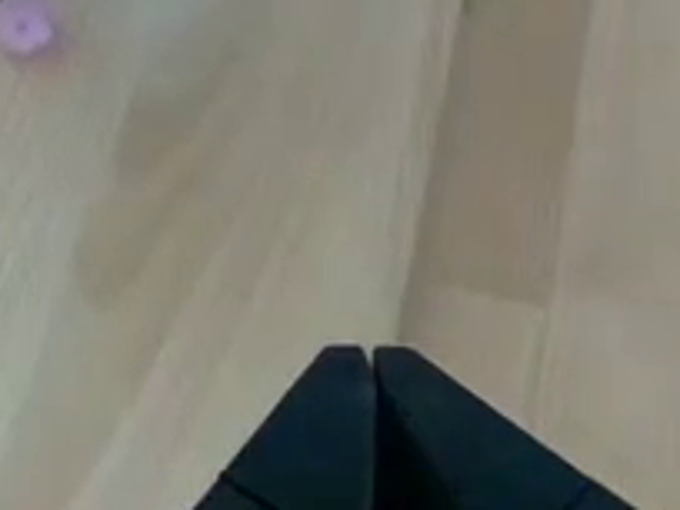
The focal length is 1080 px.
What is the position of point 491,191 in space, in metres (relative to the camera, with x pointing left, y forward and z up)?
(-0.055, 0.403, 0.024)

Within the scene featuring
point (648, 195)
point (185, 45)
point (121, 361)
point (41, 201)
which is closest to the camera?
point (121, 361)

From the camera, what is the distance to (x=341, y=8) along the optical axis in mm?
384

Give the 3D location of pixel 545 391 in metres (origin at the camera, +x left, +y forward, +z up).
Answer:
(-0.068, 0.367, -0.045)

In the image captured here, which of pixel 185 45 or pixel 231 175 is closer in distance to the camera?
pixel 231 175

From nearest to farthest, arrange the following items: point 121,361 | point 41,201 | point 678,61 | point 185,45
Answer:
1. point 121,361
2. point 41,201
3. point 185,45
4. point 678,61

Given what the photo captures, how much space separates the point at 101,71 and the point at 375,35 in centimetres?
9.6

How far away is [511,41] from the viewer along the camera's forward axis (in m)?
0.436

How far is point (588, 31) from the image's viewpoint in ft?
1.441

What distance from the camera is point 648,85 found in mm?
428

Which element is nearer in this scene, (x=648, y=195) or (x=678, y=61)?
(x=648, y=195)

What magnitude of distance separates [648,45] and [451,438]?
1.255ft

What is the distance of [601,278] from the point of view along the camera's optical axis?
0.388 meters

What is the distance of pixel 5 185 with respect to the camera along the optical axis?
0.348 meters

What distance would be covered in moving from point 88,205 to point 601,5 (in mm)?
230

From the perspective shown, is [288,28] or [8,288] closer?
[8,288]

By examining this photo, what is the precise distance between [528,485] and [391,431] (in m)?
0.015

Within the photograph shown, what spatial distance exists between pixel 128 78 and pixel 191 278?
0.267 ft

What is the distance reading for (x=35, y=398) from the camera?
12.38 inches

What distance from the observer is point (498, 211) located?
39.9 cm

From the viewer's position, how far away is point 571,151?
1.352ft

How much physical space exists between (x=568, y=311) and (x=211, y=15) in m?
0.163

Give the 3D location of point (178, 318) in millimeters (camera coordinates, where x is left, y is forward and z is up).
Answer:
(50, 327, -19)
